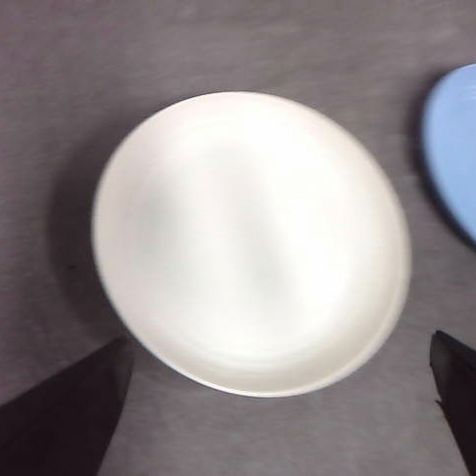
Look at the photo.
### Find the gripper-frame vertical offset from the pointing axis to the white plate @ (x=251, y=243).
Down 1.6 in.

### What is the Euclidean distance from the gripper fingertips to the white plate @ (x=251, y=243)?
Approximately 7.4 in.

